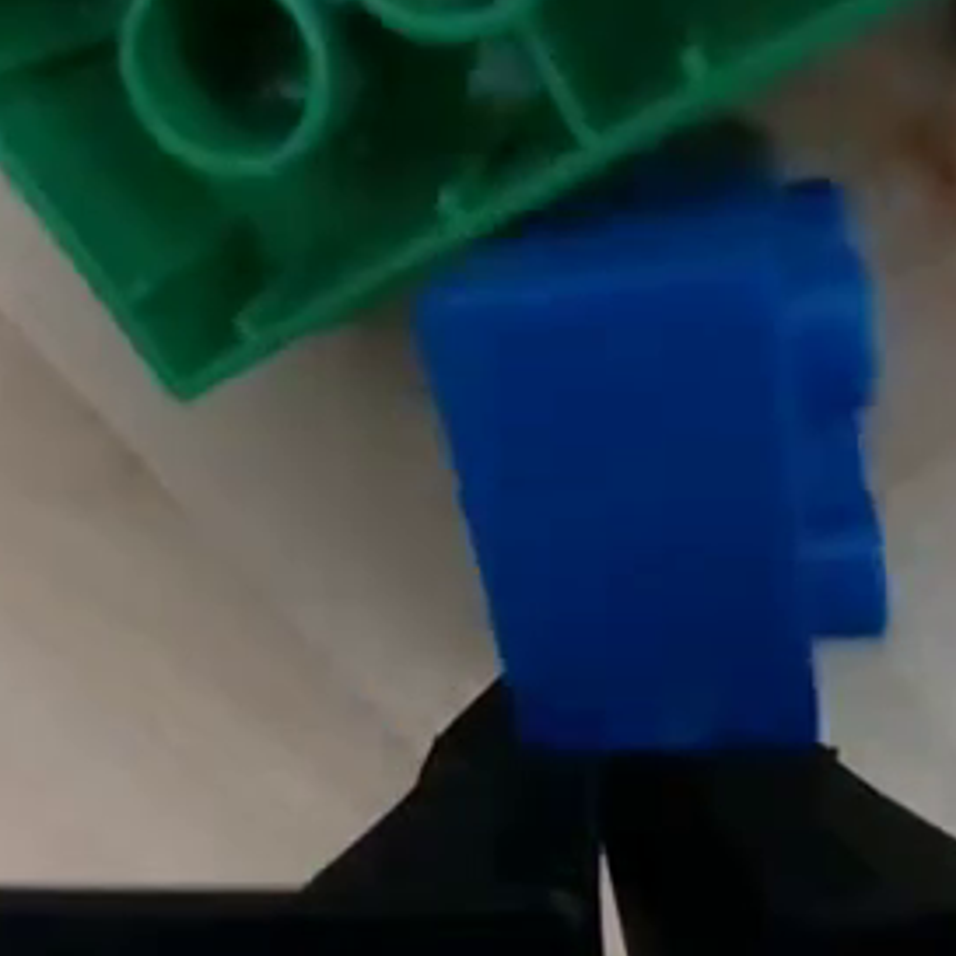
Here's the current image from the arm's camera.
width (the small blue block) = 2.6 cm.
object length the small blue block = 4.0 cm.
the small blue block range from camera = 7.2 cm.
